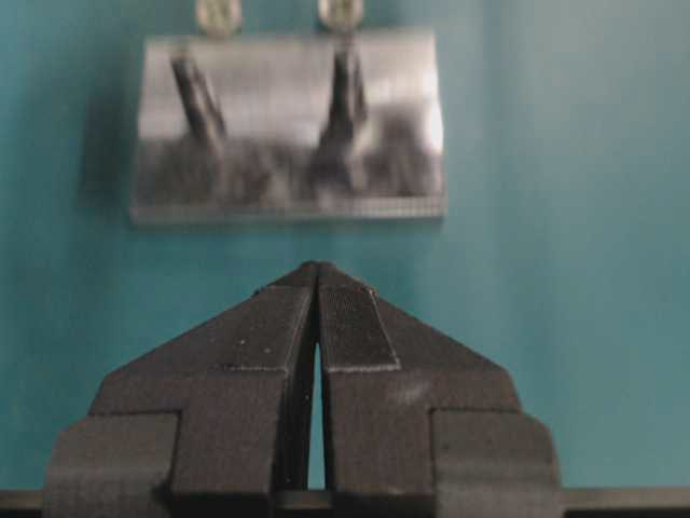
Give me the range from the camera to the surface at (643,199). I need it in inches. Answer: 13.2 inches
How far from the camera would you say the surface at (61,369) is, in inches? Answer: 12.5 inches
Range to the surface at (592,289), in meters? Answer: 0.319 meters
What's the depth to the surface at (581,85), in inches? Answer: 14.2 inches
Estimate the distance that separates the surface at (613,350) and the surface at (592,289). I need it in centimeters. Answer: 2.9 centimeters
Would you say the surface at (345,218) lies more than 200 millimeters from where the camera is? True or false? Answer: true
